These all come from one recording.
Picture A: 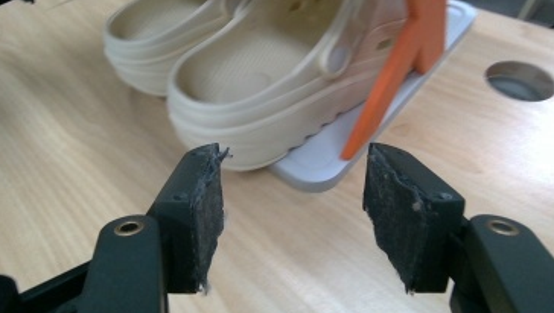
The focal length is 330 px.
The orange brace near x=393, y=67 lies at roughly 7.5 inches from the camera.
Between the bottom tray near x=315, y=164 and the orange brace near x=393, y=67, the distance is 3.0 inches.
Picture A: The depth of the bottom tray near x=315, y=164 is 8.6 inches.
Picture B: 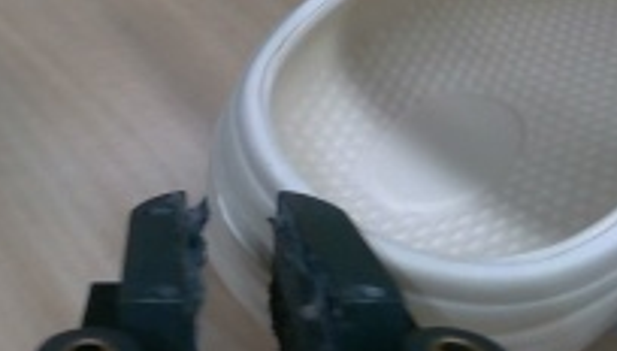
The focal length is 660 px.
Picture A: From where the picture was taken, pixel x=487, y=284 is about 2.4 inches away.
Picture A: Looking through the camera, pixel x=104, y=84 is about 12.0 inches away.
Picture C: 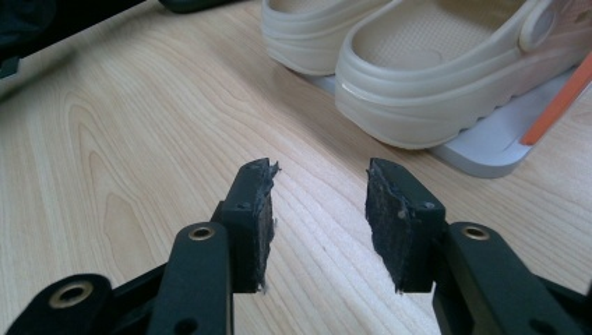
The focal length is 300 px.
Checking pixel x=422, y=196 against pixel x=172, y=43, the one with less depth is pixel x=422, y=196.
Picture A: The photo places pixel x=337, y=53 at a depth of 7.7 inches.
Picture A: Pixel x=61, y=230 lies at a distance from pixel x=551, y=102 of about 14.3 inches.
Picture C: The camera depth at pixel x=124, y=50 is 14.3 inches.
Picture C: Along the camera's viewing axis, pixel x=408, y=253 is 2.9 inches out.
